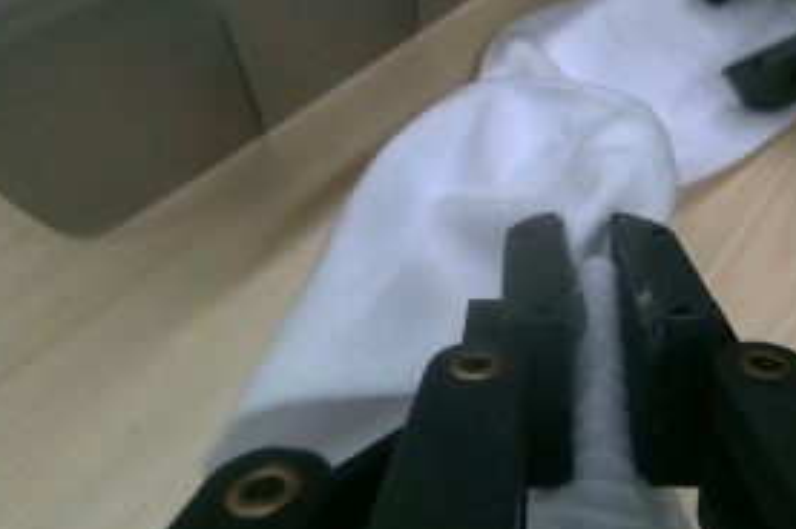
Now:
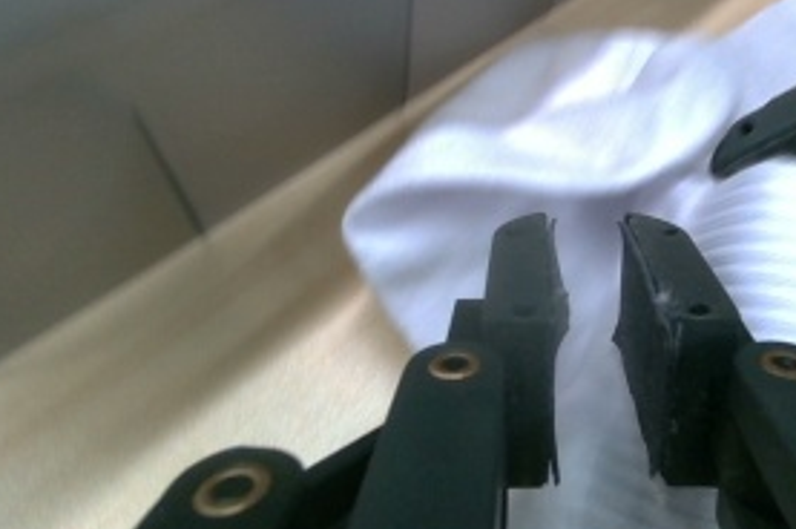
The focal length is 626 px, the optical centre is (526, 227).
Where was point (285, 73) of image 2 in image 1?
out of view
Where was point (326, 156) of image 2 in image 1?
[354, 74]
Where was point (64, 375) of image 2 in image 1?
[167, 236]
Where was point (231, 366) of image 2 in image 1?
[290, 229]
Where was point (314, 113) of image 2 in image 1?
[345, 32]
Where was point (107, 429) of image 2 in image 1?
[202, 273]
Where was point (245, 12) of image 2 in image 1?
out of view
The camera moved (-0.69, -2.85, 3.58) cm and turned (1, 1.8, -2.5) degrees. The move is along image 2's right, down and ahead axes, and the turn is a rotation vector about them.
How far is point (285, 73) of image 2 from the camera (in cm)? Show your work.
In image 1: out of view, so can't triangulate
Estimated depth ≈ 11.9 cm
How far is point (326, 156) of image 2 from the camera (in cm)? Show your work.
In image 1: (354, 74)
Lens distortion: small
Corrected for the turn = (354, 74) rotated by (-1, -1.8, 2.5) degrees = (340, 76)
Shift in y = 76 - 156 = -80 px
Pixels from centre = 76 - 227 = -151 px
Depth = (focal length · move down - pixels from centre · move ahead) / shift = (626 · (-2.85) - (-151) · 3.58) / (-80) = (-1784.1 - (-540.58)) / (-80) = -1243.52 / (-80) = 15.5 cm
